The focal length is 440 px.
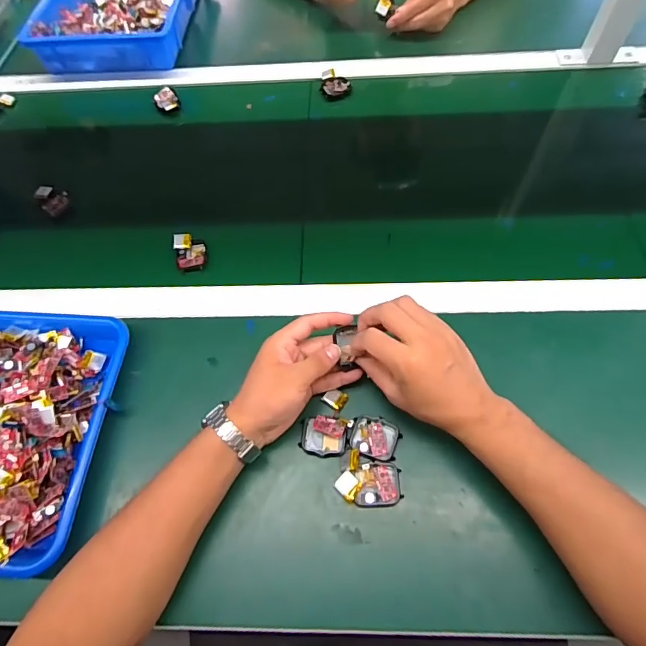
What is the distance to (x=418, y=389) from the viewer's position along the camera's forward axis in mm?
356

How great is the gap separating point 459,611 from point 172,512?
0.252 metres

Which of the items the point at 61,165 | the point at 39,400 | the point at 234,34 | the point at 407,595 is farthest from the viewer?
the point at 234,34

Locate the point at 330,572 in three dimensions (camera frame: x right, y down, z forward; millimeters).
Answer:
(7, 219, 383)

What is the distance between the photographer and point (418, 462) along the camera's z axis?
41.4 cm

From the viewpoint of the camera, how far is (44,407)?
0.419 metres

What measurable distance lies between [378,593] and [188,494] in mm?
183

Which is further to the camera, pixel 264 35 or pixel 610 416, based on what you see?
pixel 264 35

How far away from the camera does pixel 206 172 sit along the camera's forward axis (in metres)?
0.730

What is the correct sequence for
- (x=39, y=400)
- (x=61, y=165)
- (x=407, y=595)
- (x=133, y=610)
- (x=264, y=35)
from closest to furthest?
(x=133, y=610) < (x=407, y=595) < (x=39, y=400) < (x=61, y=165) < (x=264, y=35)

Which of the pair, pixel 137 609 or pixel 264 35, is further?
pixel 264 35

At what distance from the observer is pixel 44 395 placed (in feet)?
1.399

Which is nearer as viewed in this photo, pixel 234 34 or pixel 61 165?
pixel 61 165

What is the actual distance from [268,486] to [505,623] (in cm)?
22.6

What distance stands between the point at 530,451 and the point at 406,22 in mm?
689

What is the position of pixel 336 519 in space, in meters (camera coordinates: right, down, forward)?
(0.012, 0.179, 0.398)

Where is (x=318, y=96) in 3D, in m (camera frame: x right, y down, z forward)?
(-0.006, -0.350, 0.674)

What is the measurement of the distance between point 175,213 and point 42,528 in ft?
1.604

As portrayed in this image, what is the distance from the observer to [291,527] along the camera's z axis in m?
0.397

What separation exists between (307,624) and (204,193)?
627 mm

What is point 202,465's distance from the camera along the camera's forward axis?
0.368m

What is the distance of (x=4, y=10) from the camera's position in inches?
31.75

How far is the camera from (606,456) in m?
0.440
